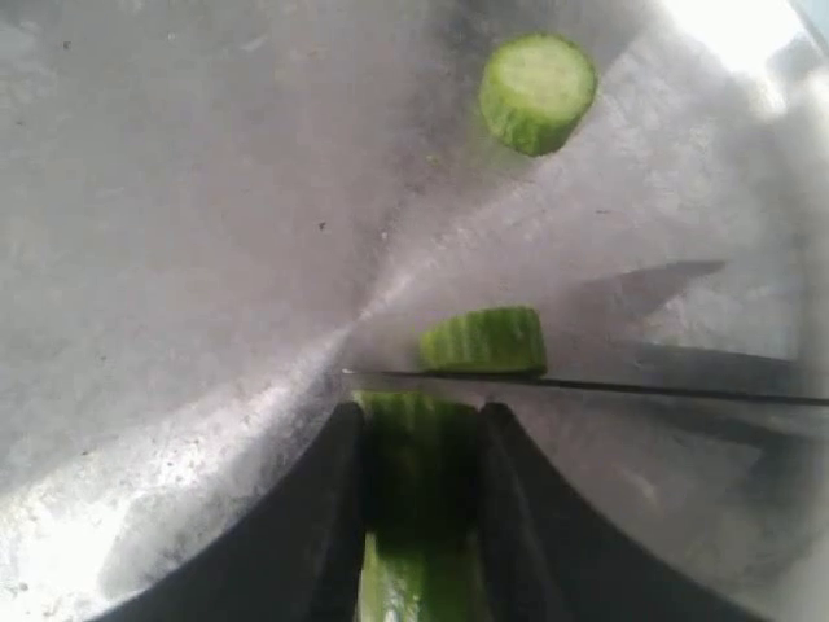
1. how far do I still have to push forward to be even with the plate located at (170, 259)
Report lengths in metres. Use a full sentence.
Projected onto the approach axis, the distance from the fingertips to the plate located at (170, 259) comes to 0.033 metres.
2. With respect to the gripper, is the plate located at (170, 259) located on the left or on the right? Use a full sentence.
From the hand's current position, the plate located at (170, 259) is to the left.
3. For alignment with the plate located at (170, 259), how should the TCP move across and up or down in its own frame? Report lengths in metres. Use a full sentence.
The in-plane displacement from the gripper axis to the plate located at (170, 259) amounts to 0.055 metres left and 0.027 metres up.
